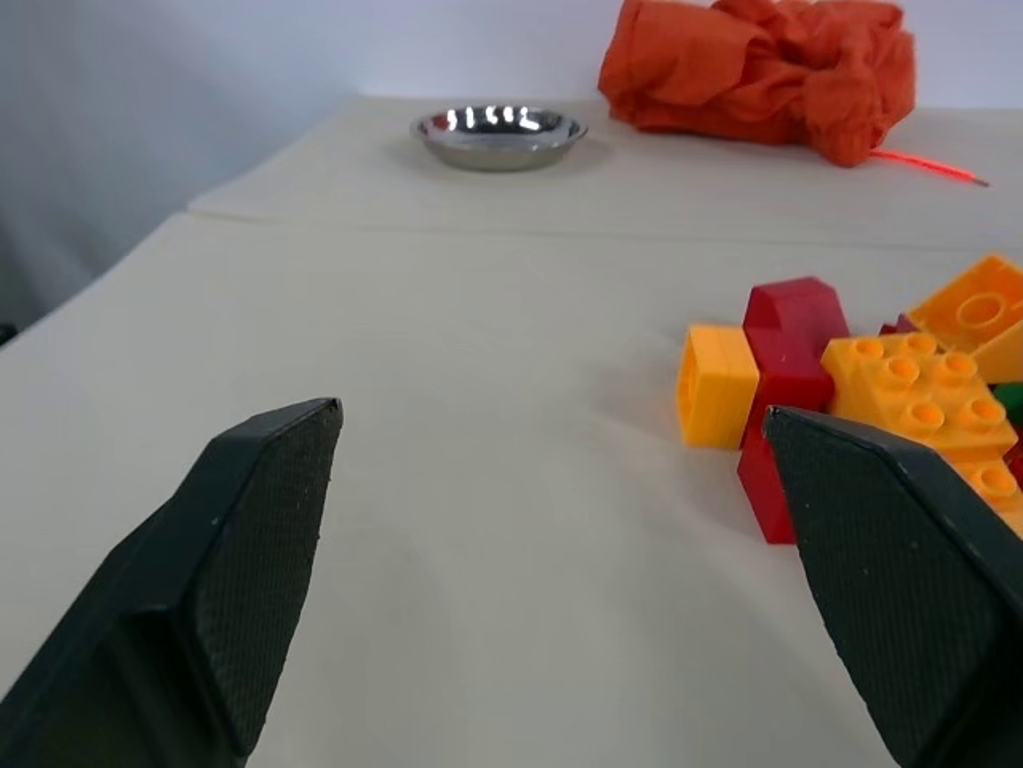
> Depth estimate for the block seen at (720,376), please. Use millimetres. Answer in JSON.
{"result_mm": 201}
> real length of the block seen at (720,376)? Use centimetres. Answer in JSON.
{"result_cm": 4.2}
